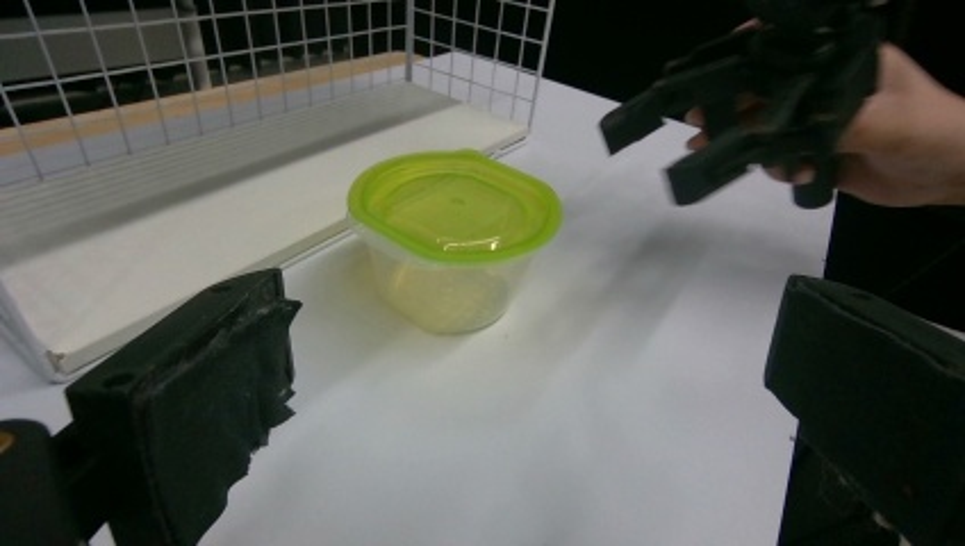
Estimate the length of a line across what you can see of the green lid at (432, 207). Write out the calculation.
Actual span ≈ 10.6 cm
Edge pixels: (349, 207), (561, 207)
Apparent span = 561 - 349 = 212 px
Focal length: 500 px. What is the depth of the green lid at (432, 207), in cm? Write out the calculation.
Distance = focal length × actual span / apparent span = 500 × 10.6 / 212 = 25.0 cm
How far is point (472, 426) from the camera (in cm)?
21.8
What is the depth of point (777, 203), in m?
0.440
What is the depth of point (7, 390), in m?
0.203
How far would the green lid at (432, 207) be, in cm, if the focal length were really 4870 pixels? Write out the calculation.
Distance = focal length × actual span / apparent span = 4870 × 10.6 / 212 = 243.5 cm
